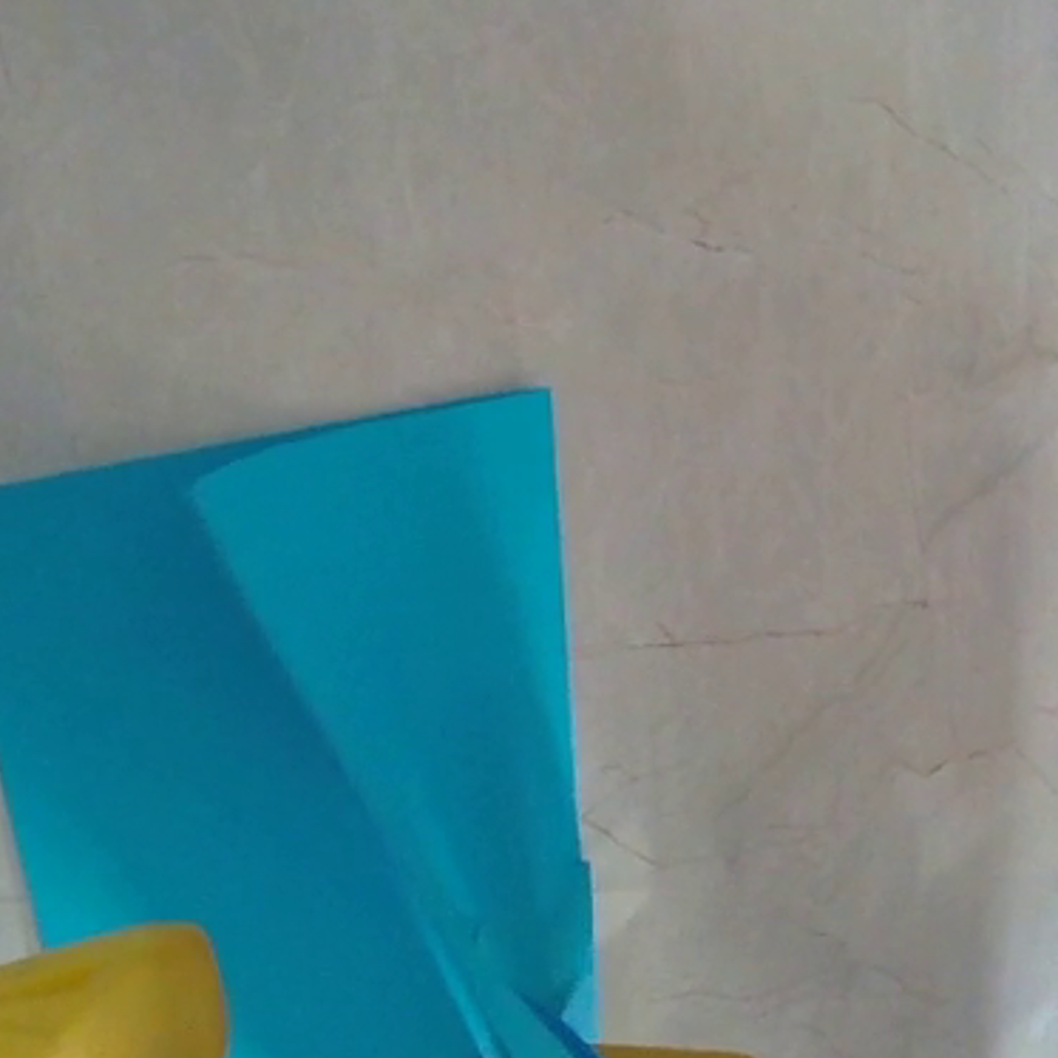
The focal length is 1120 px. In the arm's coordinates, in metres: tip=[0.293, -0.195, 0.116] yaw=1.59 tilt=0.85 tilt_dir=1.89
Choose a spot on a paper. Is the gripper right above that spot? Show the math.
Paper: pixel (307, 784)
Going straight down, the gripper lands at: (157, 707)
Offset right in the picture ≈ 0.022 m
Offset up in the picture ≈ -0.019 m
Picture right, in the arm's axes = (cos(yaw), sin(yaw)) = (cos(1.59), sin(1.59)) = (-0.019, 1.000)
Picture up, in the arm's axes = (-sin(yaw), cos(yaw)) = (-1.000, -0.019)
Move = offset right · picture right + offset up · picture up = 0.022 · (-0.019, 1.000) + (-0.019) · (-1.000, -0.019) = (0.019, 0.022) m
Target = tip + move = (0.293, -0.195) + (0.019, 0.022) = (0.312, -0.173) m
Distance to move = √(0.019² + 0.022²) = 0.029 m
Lined up (within 0.02 m)? 0.029 ≥ 0.02, so no
